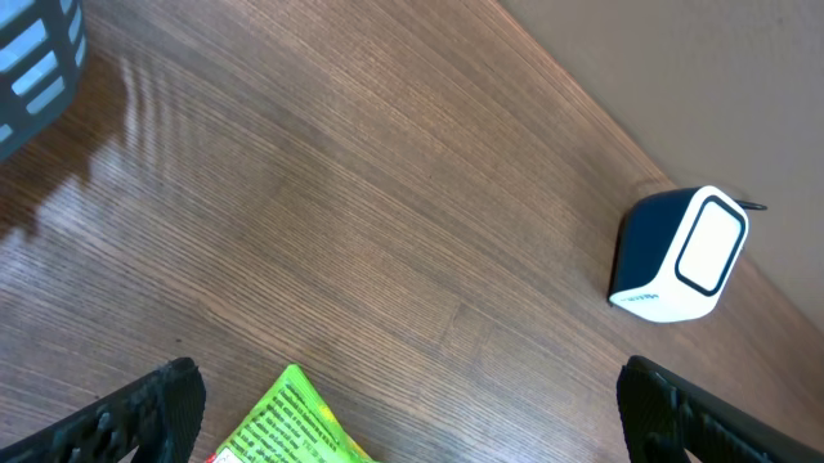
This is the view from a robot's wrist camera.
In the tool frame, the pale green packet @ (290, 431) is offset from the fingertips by 6.8 cm to the left, 12.8 cm down and 8.8 cm forward.
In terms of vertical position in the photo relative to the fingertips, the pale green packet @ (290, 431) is further down.
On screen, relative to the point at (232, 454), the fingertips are higher.
